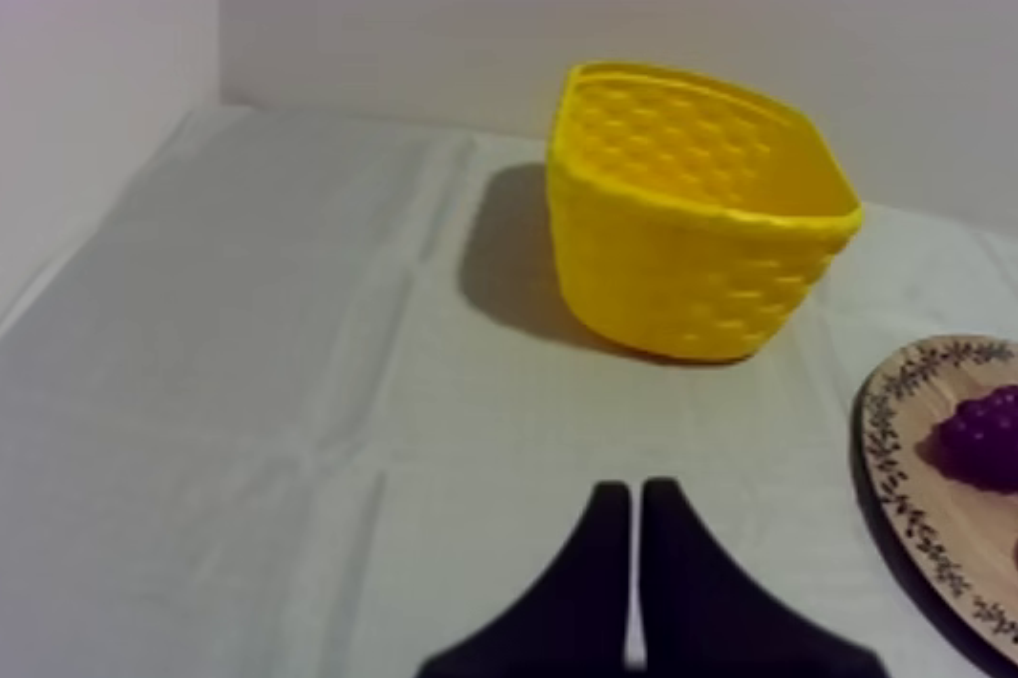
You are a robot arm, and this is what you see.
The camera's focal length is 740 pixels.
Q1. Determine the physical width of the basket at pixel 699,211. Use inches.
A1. 6.5 inches

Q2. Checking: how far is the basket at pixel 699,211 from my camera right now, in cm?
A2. 37.4 centimeters

